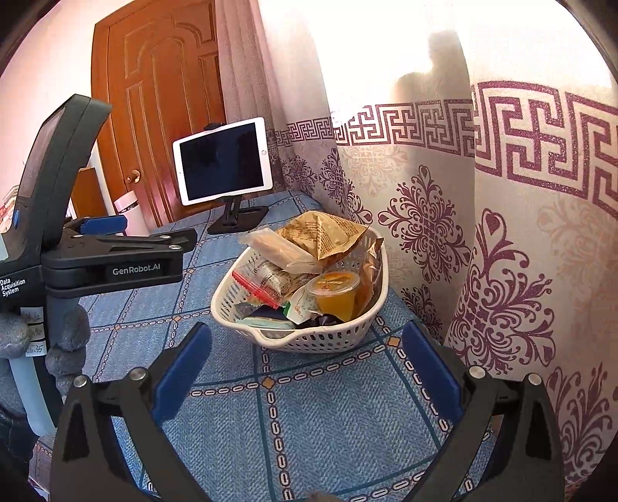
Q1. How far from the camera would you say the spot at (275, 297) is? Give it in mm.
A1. Looks like 204mm.

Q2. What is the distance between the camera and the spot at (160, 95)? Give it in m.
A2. 0.784m.

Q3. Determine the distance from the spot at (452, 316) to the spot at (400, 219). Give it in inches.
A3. approx 5.4in

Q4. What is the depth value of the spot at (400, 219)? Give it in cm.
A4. 28.4cm.

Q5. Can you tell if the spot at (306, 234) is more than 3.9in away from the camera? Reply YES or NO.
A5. YES

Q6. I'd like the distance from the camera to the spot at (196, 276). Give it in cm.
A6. That's 38.5cm.

